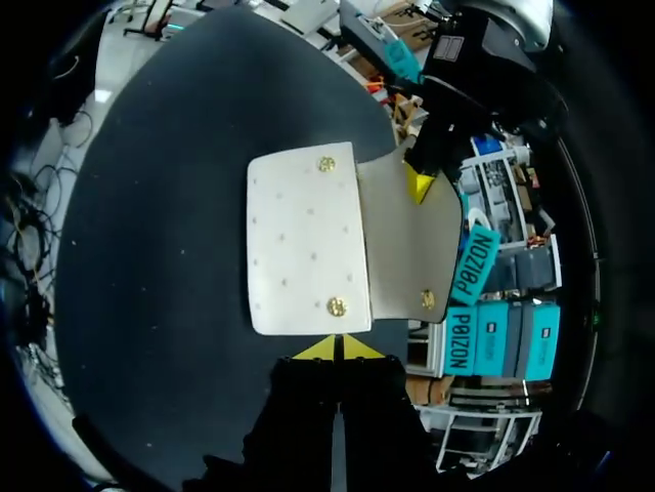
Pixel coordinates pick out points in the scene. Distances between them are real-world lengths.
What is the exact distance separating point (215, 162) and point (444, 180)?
25.8cm

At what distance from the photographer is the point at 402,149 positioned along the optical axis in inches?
8.34

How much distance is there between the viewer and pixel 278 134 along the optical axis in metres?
0.30

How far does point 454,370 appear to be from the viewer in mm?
845

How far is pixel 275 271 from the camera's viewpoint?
223 millimetres

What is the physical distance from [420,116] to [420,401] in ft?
12.34

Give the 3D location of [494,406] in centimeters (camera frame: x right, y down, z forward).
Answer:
(178.1, 172.9, 152.7)

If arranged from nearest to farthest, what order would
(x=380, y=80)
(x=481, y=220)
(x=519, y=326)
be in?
(x=519, y=326), (x=481, y=220), (x=380, y=80)

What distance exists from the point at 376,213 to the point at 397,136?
2848mm

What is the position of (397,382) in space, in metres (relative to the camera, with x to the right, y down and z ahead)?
(0.022, 0.049, 0.070)

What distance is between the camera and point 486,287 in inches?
41.64

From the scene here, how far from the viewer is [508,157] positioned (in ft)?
6.41

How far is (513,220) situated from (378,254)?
2648 millimetres

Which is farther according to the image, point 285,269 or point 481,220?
point 481,220

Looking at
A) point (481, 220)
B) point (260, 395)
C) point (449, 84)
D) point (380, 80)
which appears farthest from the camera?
point (380, 80)

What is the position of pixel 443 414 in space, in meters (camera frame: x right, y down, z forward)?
(1.446, 2.203, 2.135)

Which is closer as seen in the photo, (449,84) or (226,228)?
(449,84)

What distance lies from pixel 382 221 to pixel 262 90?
12.09 inches

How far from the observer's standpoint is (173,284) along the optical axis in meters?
0.18

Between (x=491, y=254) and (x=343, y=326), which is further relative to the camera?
(x=491, y=254)

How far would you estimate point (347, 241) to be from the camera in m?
0.22

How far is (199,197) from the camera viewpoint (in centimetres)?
20.6

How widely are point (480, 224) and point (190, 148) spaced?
1.48 m
